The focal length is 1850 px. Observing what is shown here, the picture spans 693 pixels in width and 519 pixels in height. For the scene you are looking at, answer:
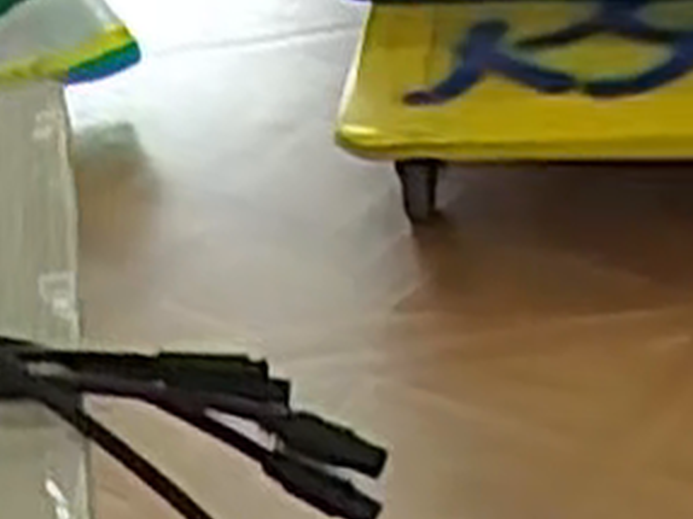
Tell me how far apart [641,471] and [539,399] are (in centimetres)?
13.5

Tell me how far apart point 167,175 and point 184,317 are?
1.336 ft

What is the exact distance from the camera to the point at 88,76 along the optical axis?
2.317 m

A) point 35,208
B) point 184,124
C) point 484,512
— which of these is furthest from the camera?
point 184,124

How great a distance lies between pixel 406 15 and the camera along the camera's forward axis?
6.762ft

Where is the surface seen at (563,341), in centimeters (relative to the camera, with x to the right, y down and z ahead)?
(20.5, 7.8, 179.8)

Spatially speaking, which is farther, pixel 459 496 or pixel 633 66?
pixel 633 66

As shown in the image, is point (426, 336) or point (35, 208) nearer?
point (35, 208)

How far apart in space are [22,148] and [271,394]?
168 millimetres

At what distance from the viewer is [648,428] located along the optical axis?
168.3 centimetres

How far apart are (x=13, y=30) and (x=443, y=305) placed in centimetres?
68.5

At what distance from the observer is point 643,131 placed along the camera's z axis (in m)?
1.833

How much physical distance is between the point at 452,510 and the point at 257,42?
3.201 ft

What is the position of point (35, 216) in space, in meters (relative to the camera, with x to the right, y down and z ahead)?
(-0.096, -0.014, 0.567)

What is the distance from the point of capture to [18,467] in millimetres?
460

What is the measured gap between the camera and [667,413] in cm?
170.8

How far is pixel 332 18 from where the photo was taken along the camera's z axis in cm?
249.8

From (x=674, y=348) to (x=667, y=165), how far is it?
18.3 cm

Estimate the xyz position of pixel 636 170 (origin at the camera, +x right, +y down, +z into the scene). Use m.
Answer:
(0.278, -0.086, 1.841)

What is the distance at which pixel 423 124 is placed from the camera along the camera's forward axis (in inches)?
75.06

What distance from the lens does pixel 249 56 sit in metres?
2.383

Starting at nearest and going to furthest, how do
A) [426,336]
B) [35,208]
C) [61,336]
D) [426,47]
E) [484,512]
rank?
[61,336], [35,208], [484,512], [426,336], [426,47]

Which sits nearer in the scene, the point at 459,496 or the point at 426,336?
the point at 459,496
